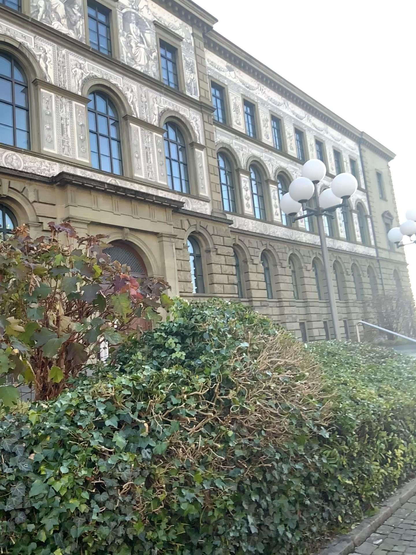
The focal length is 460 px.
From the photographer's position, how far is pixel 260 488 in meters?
3.11

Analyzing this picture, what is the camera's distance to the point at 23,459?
7.10 feet

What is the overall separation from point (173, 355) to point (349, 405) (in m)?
2.21

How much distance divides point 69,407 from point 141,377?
45cm

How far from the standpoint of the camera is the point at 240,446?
3.10m

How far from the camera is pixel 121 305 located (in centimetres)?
347

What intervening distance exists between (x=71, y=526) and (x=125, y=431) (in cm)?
50

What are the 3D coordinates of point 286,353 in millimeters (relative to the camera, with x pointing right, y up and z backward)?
(693, -718, -4043)

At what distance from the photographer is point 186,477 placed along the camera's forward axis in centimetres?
261

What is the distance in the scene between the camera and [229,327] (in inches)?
148

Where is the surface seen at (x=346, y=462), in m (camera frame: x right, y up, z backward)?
(1.24, -1.69, -4.10)

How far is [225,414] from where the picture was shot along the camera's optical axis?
3.19 metres

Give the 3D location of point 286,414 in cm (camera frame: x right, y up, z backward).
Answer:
(60, -108, -348)

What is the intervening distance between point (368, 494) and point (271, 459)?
4.60 ft

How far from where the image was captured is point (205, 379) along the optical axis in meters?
3.03

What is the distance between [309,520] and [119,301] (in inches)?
84.8

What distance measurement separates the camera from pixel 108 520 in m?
2.16
